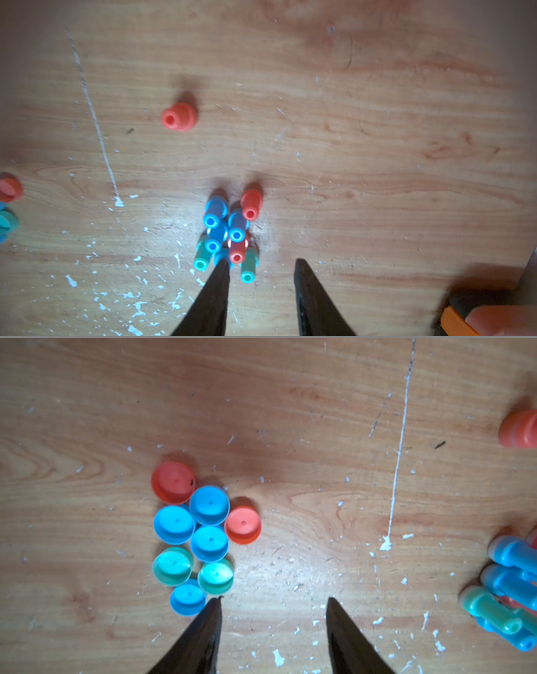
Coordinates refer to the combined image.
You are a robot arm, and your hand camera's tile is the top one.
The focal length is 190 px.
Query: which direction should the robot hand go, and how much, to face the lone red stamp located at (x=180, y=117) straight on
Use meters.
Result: Left by 0.076 m and up by 0.048 m
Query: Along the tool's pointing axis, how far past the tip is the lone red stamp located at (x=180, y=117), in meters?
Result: About 0.105 m
